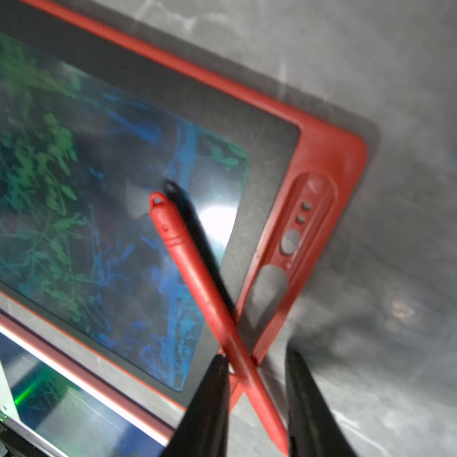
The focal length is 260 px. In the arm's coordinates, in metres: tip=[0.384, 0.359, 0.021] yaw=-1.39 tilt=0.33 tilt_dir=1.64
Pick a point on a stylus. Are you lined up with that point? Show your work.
Stylus: pixel (167, 221)
Where the gripper would land: (242, 372)
Offset right in the image ≈ -0.022 m
Offset up in the image ≈ 0.056 m
Image right, in the arm's axes = (cos(yaw), sin(yaw)) = (cos(-1.39), sin(-1.39)) = (0.180, -0.984)
Image up, in the arm's axes = (-sin(yaw), cos(yaw)) = (0.984, 0.180)
Move = offset right · image right + offset up · image up = -0.022 · (0.180, -0.984) + 0.056 · (0.984, 0.180) = (0.051, 0.032) m
Goal = tip + move = (0.384, 0.359) + (0.051, 0.032) = (0.435, 0.391) m
Distance to move = √(0.051² + 0.032²) = 0.060 m
Lined up (within 0.02 m)? 0.060 ≥ 0.02, so no
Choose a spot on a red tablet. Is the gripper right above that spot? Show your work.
Red tablet: pixel (38, 119)
Where the gripper would land: (242, 372)
Offset right in the image ≈ -0.071 m
Offset up in the image ≈ 0.080 m
Image right, in the arm's axes = (cos(yaw), sin(yaw)) = (cos(-1.39), sin(-1.39)) = (0.180, -0.984)
Image up, in the arm's axes = (-sin(yaw), cos(yaw)) = (0.984, 0.180)
Move = offset right · image right + offset up · image up = -0.071 · (0.180, -0.984) + 0.080 · (0.984, 0.180) = (0.066, 0.084) m
Goal = tip + move = (0.384, 0.359) + (0.066, 0.084) = (0.450, 0.443) m
Distance to move = √(0.066² + 0.084²) = 0.107 m
Lined up (within 0.02 m)? 0.107 ≥ 0.02, so no
